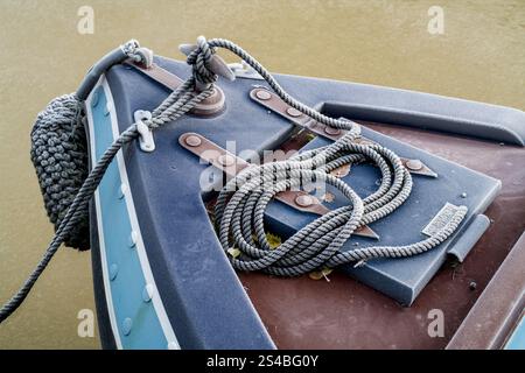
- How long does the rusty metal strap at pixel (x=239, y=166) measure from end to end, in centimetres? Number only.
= 47.6
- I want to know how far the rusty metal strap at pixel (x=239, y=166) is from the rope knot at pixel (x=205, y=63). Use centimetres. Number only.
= 24.2
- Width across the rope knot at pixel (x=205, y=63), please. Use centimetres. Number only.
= 6.7
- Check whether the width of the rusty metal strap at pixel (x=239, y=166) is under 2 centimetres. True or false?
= False
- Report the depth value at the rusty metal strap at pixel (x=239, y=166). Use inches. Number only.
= 78.6
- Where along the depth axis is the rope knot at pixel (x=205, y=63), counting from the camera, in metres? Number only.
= 2.042
